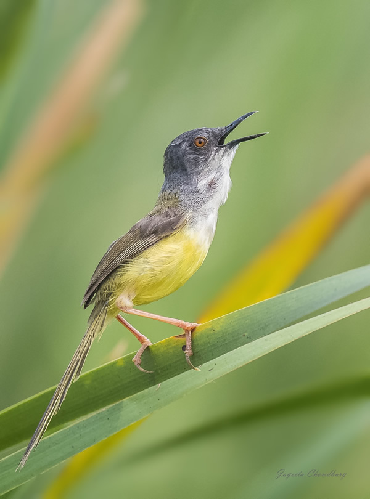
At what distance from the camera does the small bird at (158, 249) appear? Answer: 192 millimetres.
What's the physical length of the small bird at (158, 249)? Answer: 125 millimetres.
